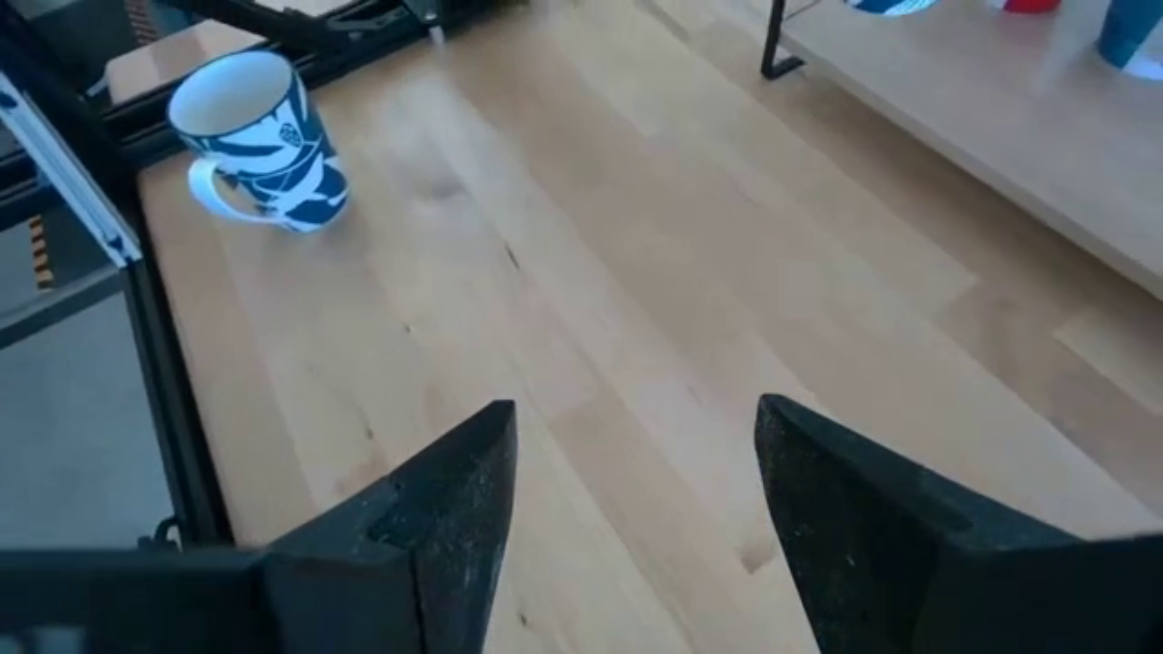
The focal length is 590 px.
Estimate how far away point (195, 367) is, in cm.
41.0
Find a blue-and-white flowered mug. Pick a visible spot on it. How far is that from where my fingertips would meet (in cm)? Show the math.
Where the fingertips would meet: pixel (636, 427), depth ≈ 10.9 cm
Blue-and-white flowered mug: pixel (244, 118), depth ≈ 36.7 cm
Ahead = object depth - fingertip depth = 36.7 - 10.9 = 25.8 cm
Right of the fingertips ≈ -22.0 cm
Down from the fingertips ≈ -14.9 cm
Total distance = sqrt(ahead^2 + right^2 + down^2) = sqrt(25.8^2 + (-22.0)^2 + (-14.9)^2) = 37.0 cm
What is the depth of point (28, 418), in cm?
138.6
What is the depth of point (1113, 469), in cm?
31.0
